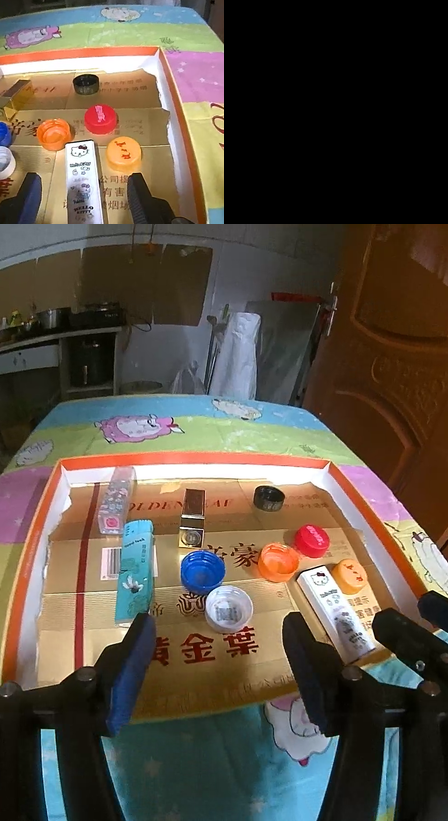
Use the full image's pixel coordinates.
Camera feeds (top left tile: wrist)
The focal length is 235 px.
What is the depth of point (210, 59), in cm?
31.4
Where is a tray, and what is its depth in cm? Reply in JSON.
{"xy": [182, 131], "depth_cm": 18.9}
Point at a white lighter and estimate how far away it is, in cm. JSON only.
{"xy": [84, 188], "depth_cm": 17.0}
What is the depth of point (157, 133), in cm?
21.2
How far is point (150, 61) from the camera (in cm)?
28.7
